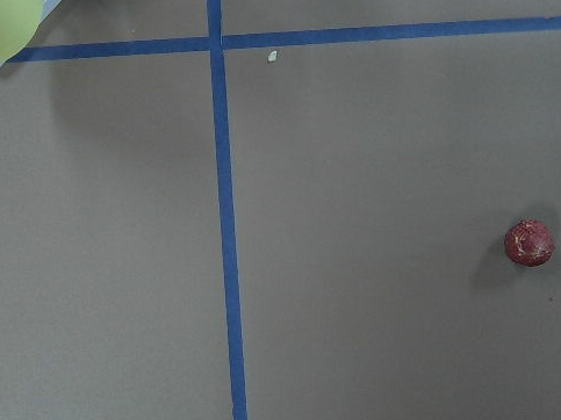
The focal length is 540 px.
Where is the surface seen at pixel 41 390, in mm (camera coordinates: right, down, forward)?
(-167, 126, 374)

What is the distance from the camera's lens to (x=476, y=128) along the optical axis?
38.2cm

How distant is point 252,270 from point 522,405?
0.212 metres

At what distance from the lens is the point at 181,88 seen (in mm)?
374

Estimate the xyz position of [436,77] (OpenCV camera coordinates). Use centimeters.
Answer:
(10.9, -9.3, 38.0)

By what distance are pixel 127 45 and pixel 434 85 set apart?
0.712 ft

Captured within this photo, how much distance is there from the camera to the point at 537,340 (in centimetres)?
38.6

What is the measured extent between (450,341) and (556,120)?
0.173m

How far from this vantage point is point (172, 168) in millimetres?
375

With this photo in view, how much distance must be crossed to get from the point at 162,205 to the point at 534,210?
26.2cm

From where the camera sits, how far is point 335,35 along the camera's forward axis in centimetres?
37.7

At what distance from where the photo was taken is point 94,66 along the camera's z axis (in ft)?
1.219

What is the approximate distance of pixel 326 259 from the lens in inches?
14.96

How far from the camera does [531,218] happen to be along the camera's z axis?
38.4 cm

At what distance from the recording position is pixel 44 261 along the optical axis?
373 mm

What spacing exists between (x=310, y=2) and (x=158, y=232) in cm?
19.3

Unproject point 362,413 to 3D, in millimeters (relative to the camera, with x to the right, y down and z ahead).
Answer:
(58, 143, 383)

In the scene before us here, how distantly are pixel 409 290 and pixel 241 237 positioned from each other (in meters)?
0.124
